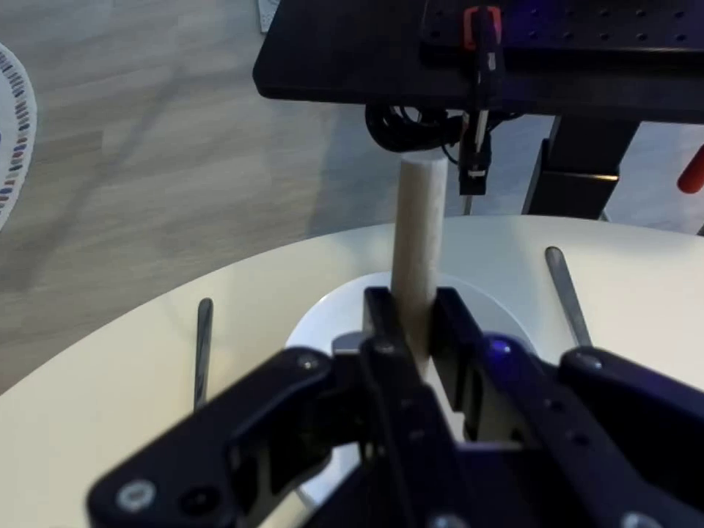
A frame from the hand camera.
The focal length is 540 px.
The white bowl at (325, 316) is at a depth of 0.39 m.
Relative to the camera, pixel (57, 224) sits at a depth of 1.46 m.
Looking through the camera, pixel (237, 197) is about 1.45 m away.
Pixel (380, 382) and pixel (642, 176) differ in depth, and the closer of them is pixel (380, 382).
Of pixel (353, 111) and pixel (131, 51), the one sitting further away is pixel (131, 51).
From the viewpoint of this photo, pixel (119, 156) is 1.57 m away.
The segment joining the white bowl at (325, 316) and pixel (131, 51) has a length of 1.76 m.
